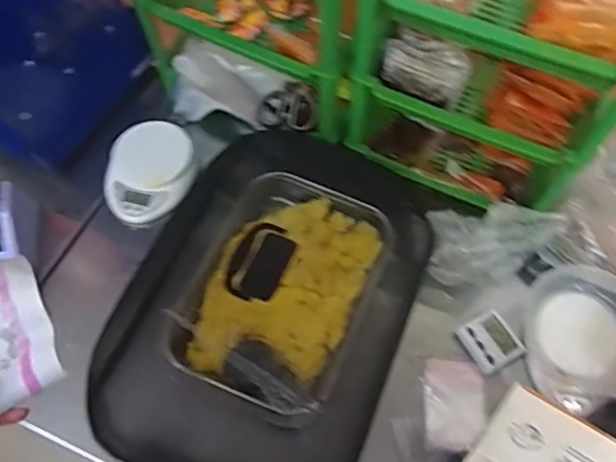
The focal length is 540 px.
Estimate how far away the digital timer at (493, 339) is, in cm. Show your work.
Edge pixels: (473, 318), (507, 366)
Actual size ≈ 7.6 cm
Size in the image = √((507 - 473)² + (366 - 318)²) = 59 px
Depth = focal length × actual size / size in the image = 540 × 7.6 / 59 = 69.6 cm
